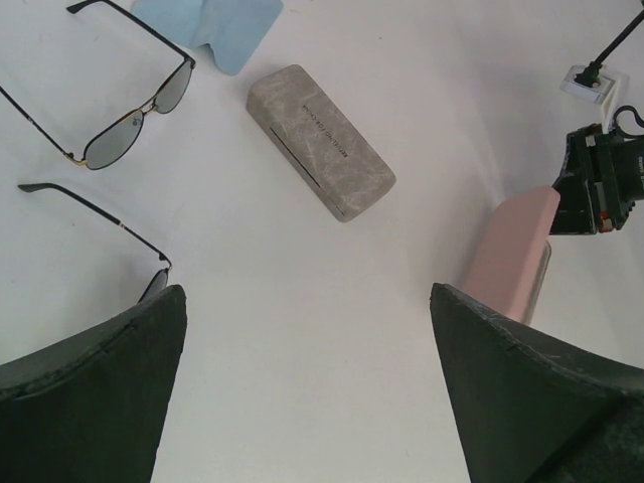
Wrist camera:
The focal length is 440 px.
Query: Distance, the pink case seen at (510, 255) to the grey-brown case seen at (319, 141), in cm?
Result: 20.9
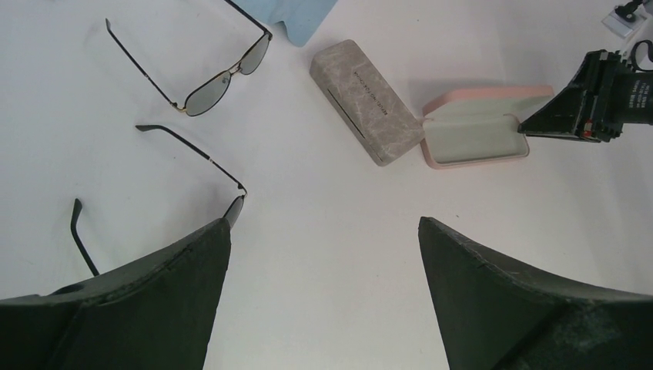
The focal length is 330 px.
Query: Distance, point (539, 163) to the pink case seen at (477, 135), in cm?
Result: 10.4
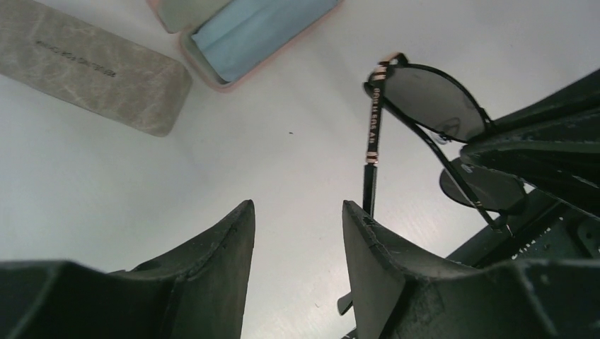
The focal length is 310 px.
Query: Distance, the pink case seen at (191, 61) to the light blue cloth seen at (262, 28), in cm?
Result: 7.5
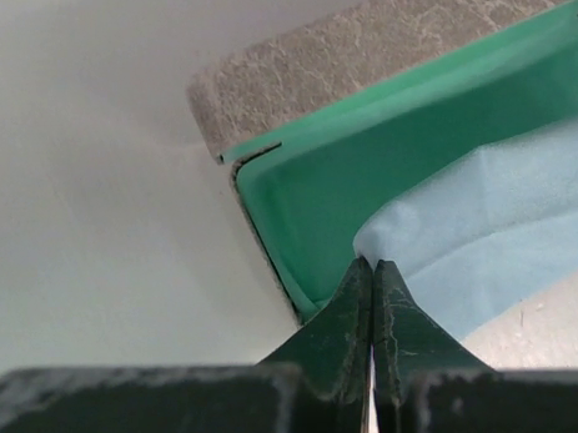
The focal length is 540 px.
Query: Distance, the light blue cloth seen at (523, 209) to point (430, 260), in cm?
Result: 3.3
